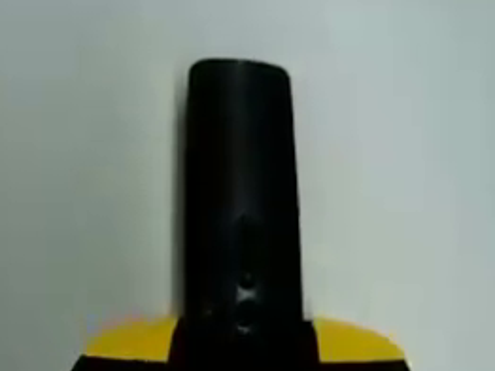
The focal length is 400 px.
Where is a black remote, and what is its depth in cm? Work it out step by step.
Pixel: (240, 247)
Edges: (183, 282), (302, 274)
Size in pixels = sqrt((302 - 183)^2 + (282 - 274)^2) = 119 px
True size ≈ 3.4 cm
Depth = focal length * true size / size in pixels = 400 * 3.4 / 119 = 11.4 cm
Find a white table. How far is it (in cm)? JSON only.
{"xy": [484, 19], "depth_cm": 16.6}
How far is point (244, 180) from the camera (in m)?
0.12
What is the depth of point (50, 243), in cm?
13.2
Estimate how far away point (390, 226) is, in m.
0.14
